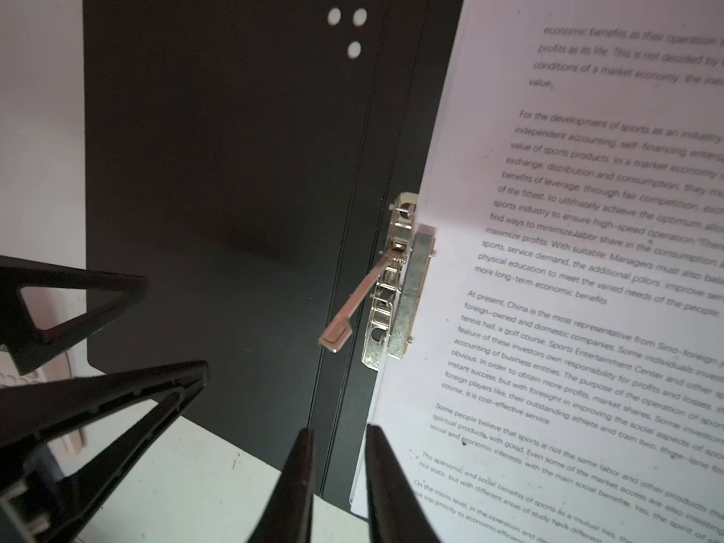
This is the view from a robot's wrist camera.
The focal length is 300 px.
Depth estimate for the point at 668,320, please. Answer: 15.1 cm
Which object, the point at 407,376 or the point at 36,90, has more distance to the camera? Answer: the point at 36,90
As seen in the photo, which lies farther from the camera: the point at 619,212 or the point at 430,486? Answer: the point at 430,486
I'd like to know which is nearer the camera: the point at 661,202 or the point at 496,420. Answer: the point at 661,202
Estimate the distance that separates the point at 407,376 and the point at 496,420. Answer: 5.3 cm
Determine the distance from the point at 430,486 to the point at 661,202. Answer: 18.5 cm
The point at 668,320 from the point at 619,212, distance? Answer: 5.1 cm
